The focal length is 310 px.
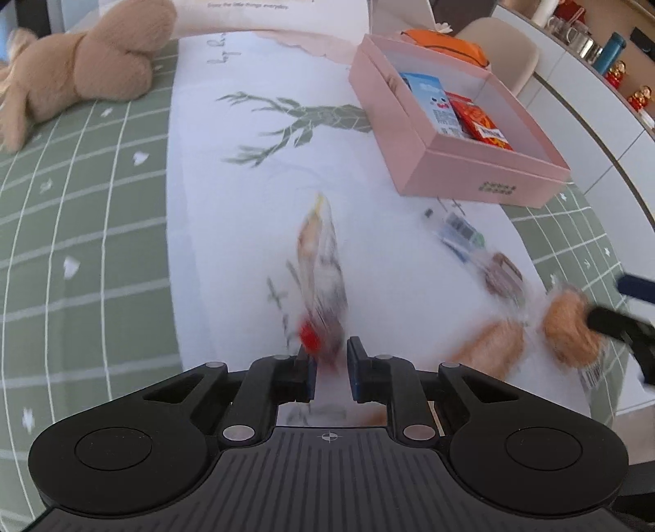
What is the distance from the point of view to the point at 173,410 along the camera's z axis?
0.209 feet

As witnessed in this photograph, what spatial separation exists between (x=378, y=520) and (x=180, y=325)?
0.151 meters

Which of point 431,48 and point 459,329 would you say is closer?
point 459,329

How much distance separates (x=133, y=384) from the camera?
0.444 ft

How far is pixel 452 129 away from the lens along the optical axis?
0.852ft

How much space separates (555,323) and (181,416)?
25.1 centimetres

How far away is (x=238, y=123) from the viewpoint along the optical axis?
243mm

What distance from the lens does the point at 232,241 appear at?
189mm

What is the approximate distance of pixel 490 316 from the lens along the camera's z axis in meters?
0.204

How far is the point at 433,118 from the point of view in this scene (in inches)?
10.11

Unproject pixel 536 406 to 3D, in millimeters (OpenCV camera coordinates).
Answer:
(55, 36, 61)

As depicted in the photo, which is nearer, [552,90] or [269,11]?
[269,11]

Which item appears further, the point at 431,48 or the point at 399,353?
the point at 431,48

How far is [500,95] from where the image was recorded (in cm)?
30.8

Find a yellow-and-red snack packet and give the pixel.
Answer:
(324, 269)

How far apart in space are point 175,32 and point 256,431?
486 millimetres

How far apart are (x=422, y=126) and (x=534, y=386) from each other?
21.5 centimetres

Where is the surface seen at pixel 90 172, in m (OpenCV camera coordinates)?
(-0.198, -0.082, 0.189)
